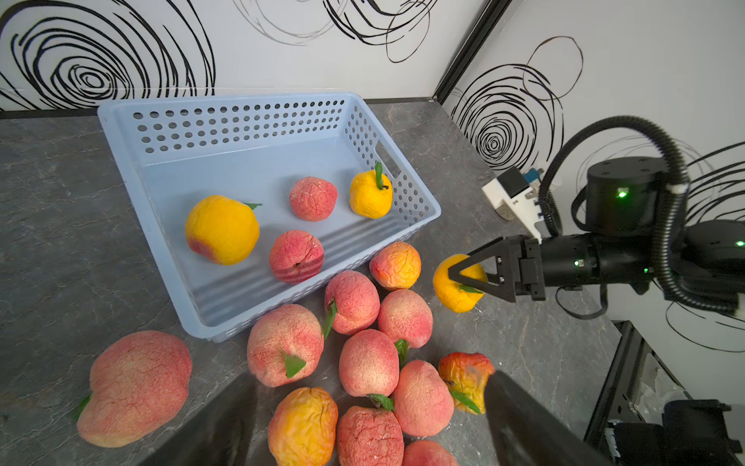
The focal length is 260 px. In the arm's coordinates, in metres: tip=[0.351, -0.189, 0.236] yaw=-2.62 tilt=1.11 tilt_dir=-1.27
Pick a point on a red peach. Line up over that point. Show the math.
Red peach: pixel (285, 332)
Spot straight below the gripper: (291, 406)
Offset right in the image ≈ -0.016 m
Offset up in the image ≈ 0.054 m
Image right, in the arm's axes = (cos(yaw), sin(yaw)) = (cos(-2.62), sin(-2.62)) = (-0.867, -0.498)
Image up, in the arm's axes = (-sin(yaw), cos(yaw)) = (0.498, -0.867)
Move = offset right × image right + offset up × image up = -0.016 × (-0.867, -0.498) + 0.054 × (0.498, -0.867) = (0.041, -0.039) m
Target = tip + move = (0.351, -0.189) + (0.041, -0.039) = (0.392, -0.228) m
Length of the move = √(0.041² + (-0.039)²) = 0.057 m
Already lined up (within 0.02 m)? 0.057 ≥ 0.02, so no
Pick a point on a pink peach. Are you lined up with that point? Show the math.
Pink peach: pixel (368, 361)
Spot straight below the gripper: (291, 406)
Offset right in the image ≈ 0.068 m
Offset up in the image ≈ 0.036 m
Image right, in the arm's axes = (cos(yaw), sin(yaw)) = (cos(-2.62), sin(-2.62)) = (-0.867, -0.498)
Image up, in the arm's axes = (-sin(yaw), cos(yaw)) = (0.498, -0.867)
Move = offset right × image right + offset up × image up = 0.068 × (-0.867, -0.498) + 0.036 × (0.498, -0.867) = (-0.041, -0.065) m
Target = tip + move = (0.351, -0.189) + (-0.041, -0.065) = (0.310, -0.254) m
Length of the move = √((-0.041)² + (-0.065)²) = 0.077 m
Lined up (within 0.02 m)? 0.077 ≥ 0.02, so no
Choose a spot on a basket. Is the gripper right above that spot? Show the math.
Basket: pixel (192, 148)
Spot straight below the gripper: (291, 406)
Offset right in the image ≈ -0.169 m
Offset up in the image ≈ 0.274 m
Image right, in the arm's axes = (cos(yaw), sin(yaw)) = (cos(-2.62), sin(-2.62)) = (-0.867, -0.498)
Image up, in the arm's axes = (-sin(yaw), cos(yaw)) = (0.498, -0.867)
Move = offset right × image right + offset up × image up = -0.169 × (-0.867, -0.498) + 0.274 × (0.498, -0.867) = (0.283, -0.153) m
Target = tip + move = (0.351, -0.189) + (0.283, -0.153) = (0.634, -0.342) m
Length of the move = √(0.283² + (-0.153)²) = 0.322 m
Lined up (within 0.02 m)? 0.322 ≥ 0.02, so no
